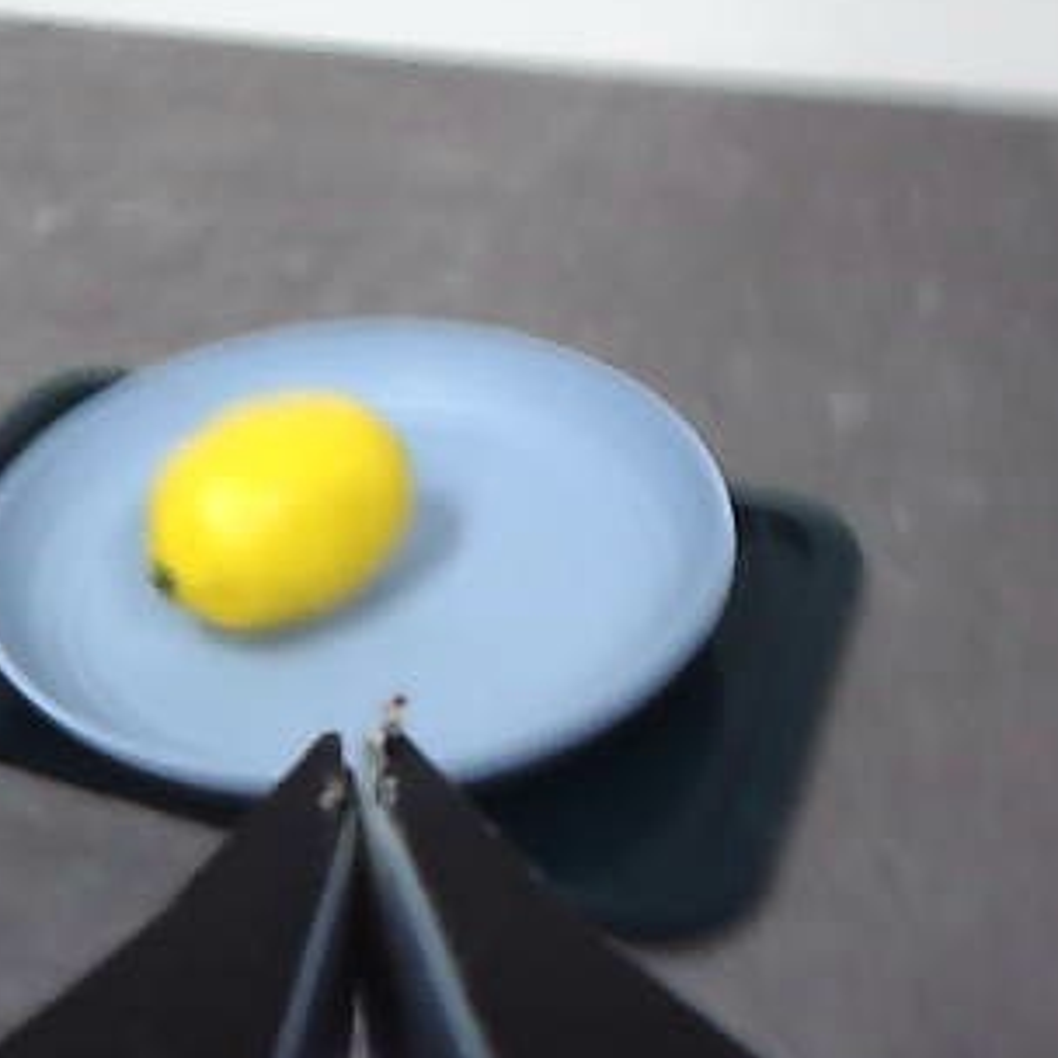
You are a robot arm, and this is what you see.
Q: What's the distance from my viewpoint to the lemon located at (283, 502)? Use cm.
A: 38.0 cm
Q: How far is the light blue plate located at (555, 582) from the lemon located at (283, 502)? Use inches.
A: 3.2 in
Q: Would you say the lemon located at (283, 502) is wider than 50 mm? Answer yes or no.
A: yes
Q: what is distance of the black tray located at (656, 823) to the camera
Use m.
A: 0.351 m
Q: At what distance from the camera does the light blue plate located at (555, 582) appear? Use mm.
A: 413 mm
